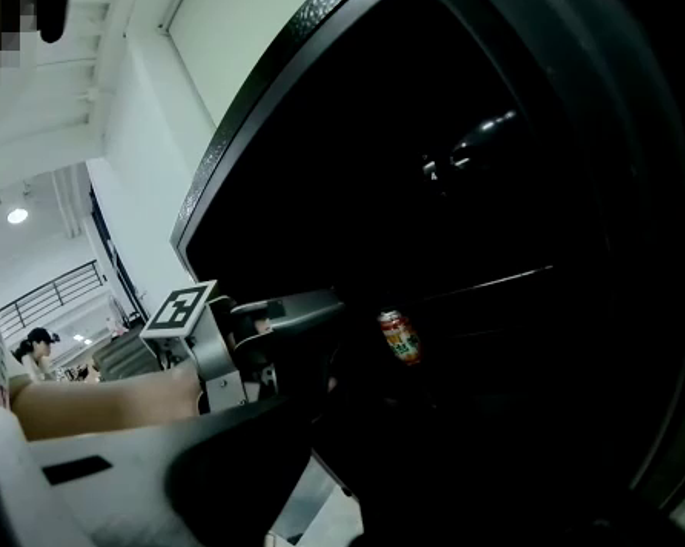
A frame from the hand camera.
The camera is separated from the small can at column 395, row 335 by thirty-eight centimetres.
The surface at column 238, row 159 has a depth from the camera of thirteen centimetres.
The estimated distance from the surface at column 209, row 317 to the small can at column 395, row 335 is thirty centimetres.
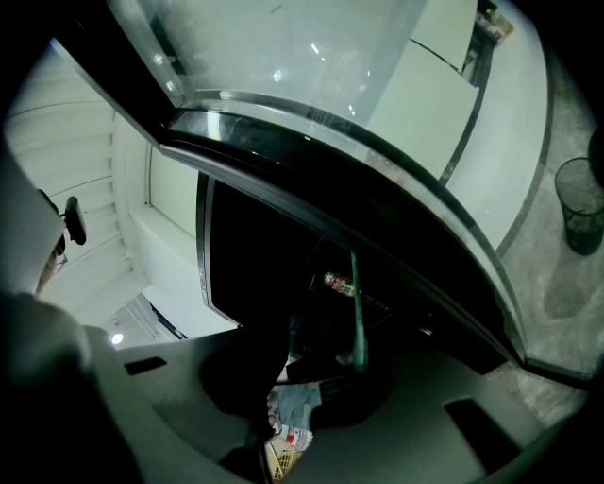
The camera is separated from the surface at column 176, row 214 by one hundred six centimetres.
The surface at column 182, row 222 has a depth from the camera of one hundred seven centimetres.
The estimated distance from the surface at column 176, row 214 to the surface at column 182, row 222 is twelve centimetres.
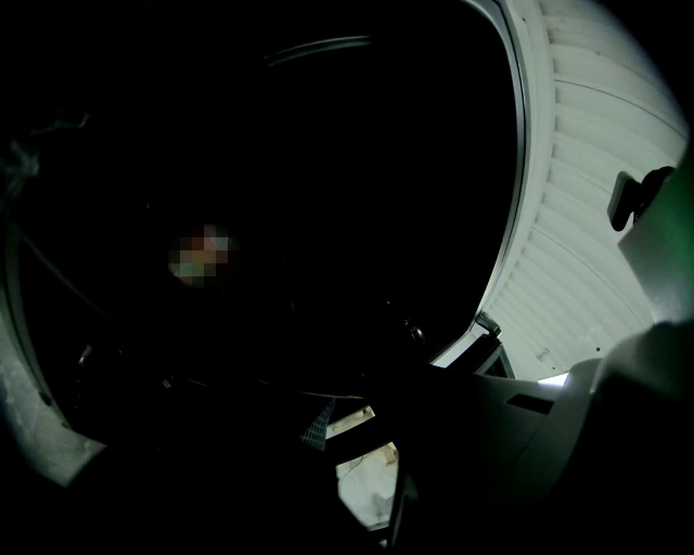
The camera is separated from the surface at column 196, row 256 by eighteen centimetres.
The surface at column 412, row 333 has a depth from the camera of twenty-two centimetres.
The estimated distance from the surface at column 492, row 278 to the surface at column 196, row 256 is thirty-six centimetres.
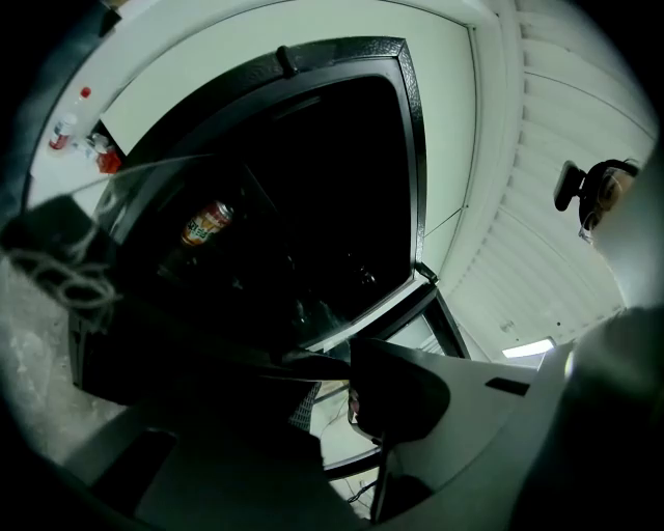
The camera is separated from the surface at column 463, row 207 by one hundred forty-one centimetres.
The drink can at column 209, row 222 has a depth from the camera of twenty-four centimetres.
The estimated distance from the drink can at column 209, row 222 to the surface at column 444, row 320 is fifty centimetres.
